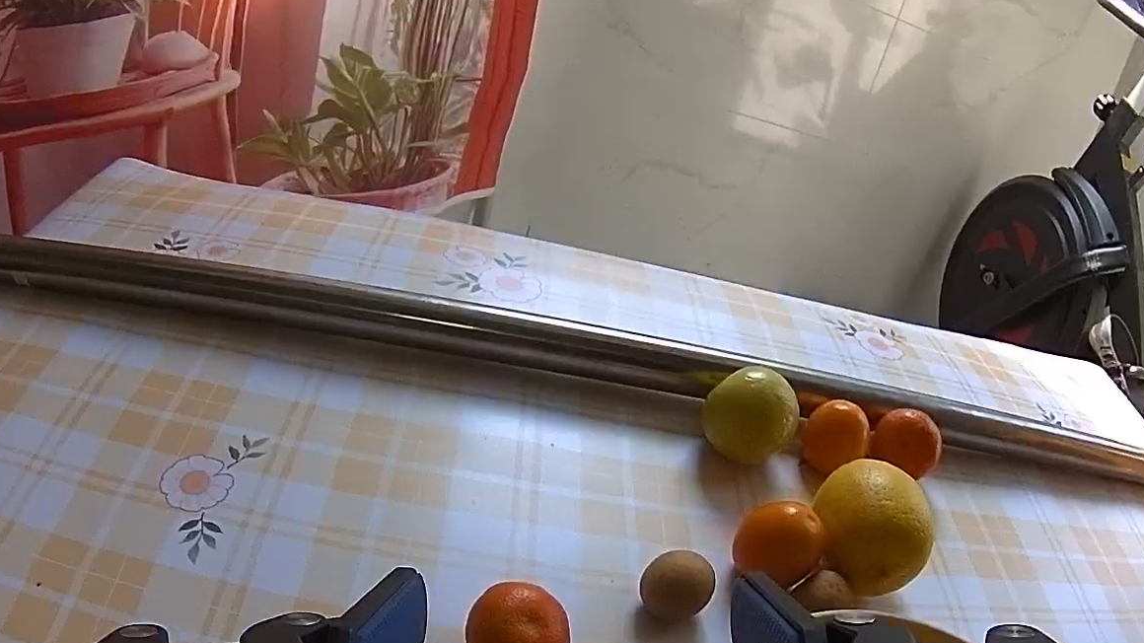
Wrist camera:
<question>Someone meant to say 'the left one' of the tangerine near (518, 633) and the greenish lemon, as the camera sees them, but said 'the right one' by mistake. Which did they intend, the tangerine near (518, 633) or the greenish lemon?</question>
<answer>the tangerine</answer>
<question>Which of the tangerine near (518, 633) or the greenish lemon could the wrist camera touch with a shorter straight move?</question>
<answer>the tangerine</answer>
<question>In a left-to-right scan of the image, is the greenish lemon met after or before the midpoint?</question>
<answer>after</answer>
